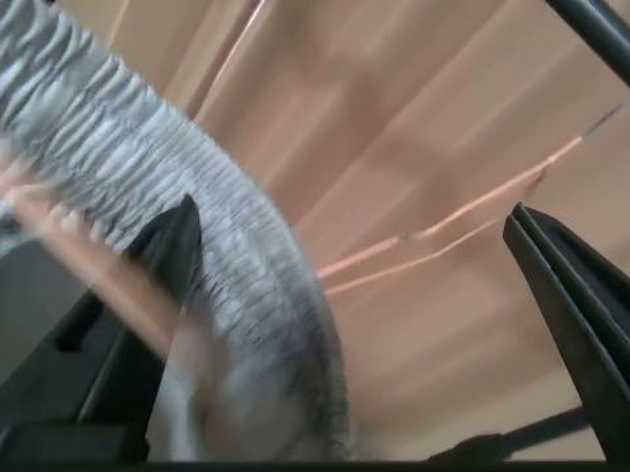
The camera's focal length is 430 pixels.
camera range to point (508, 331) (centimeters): 69.5
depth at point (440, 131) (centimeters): 59.7
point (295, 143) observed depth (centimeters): 70.2
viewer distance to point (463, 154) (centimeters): 59.8
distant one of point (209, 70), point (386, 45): point (209, 70)
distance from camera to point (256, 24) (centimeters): 62.9
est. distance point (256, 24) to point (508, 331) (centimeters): 62.7
